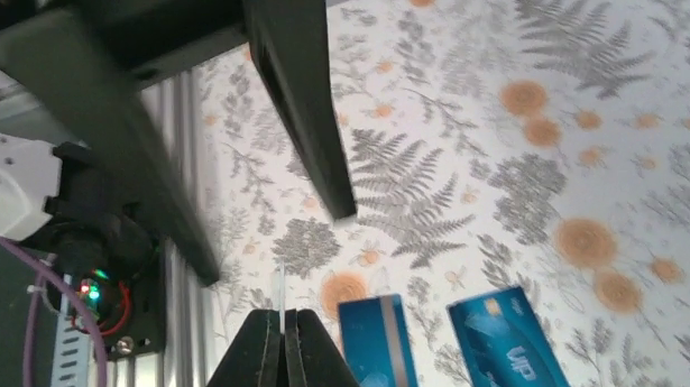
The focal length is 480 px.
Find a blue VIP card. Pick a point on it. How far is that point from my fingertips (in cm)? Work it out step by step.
Where the fingertips would meet: pixel (288, 334), depth ≈ 9.5 cm
Blue VIP card: pixel (516, 375), depth ≈ 34.6 cm
Forward = object depth - fingertip depth = 34.6 - 9.5 = 25.1 cm
Right of the fingertips ≈ 17.0 cm
Down from the fingertips ≈ 11.9 cm
Straight-line distance = √(forward² + right² + down²) = √(25.1² + 17.0² + 11.9²) = 32.6 cm
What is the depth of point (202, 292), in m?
0.454
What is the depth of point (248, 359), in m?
0.070
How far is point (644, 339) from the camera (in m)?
0.335
